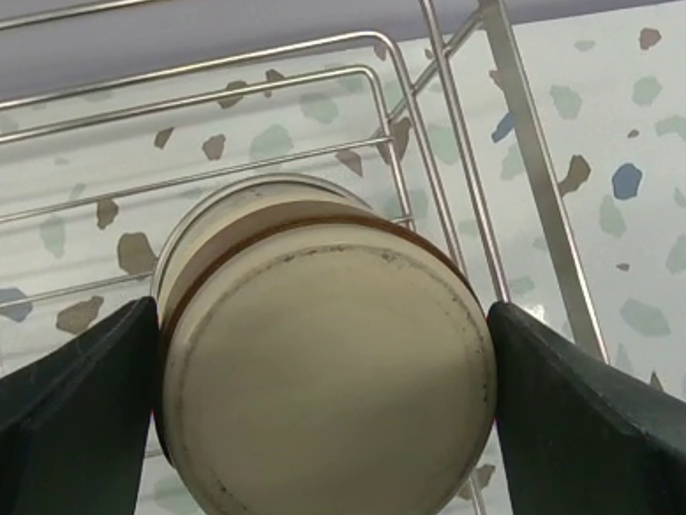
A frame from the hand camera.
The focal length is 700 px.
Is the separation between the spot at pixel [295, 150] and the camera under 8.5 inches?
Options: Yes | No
No
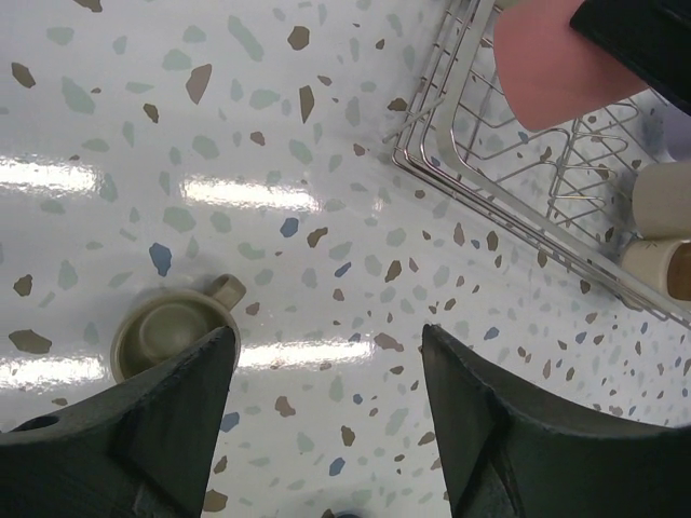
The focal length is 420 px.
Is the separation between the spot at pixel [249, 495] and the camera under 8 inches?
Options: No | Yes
No
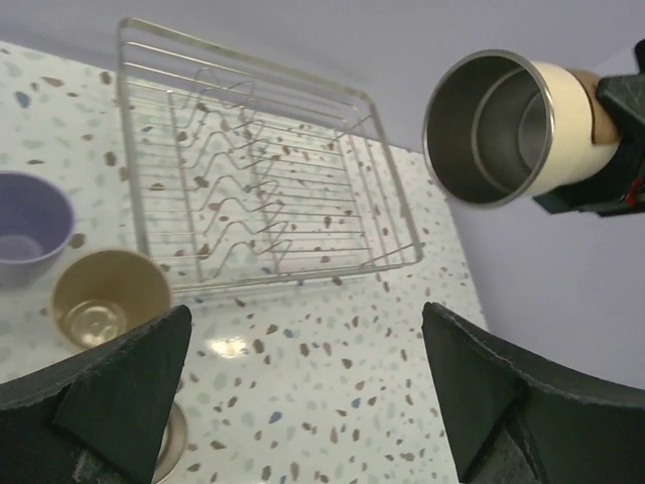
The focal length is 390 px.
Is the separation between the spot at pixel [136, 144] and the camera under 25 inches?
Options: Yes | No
Yes
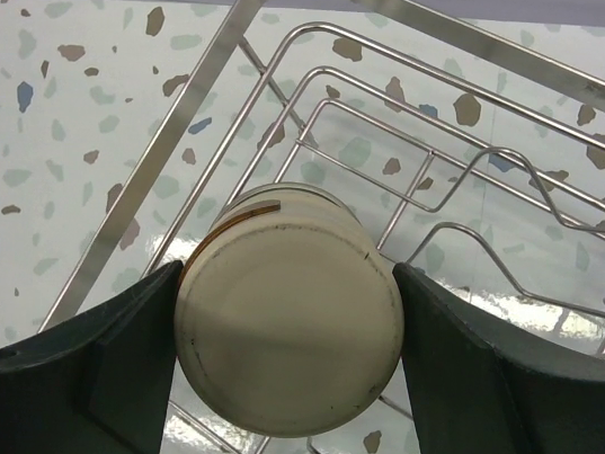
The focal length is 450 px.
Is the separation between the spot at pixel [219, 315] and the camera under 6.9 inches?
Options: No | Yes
Yes
